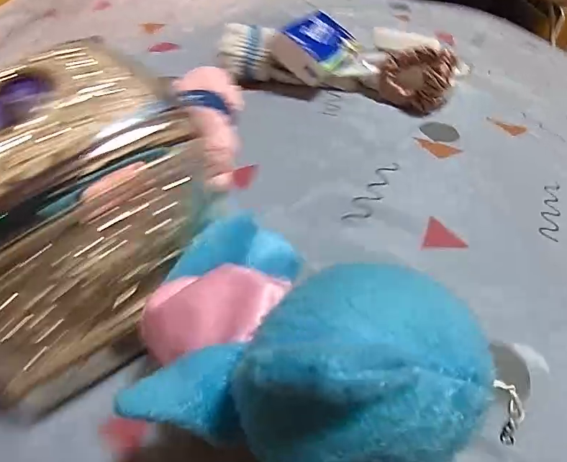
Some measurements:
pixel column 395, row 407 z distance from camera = 7.1 centimeters.
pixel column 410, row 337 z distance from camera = 7.7 centimeters.
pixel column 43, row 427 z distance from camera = 16.3 centimeters.
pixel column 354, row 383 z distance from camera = 7.1 centimeters.
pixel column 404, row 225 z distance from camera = 24.3 centimeters.
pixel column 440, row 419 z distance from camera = 7.2 centimeters.
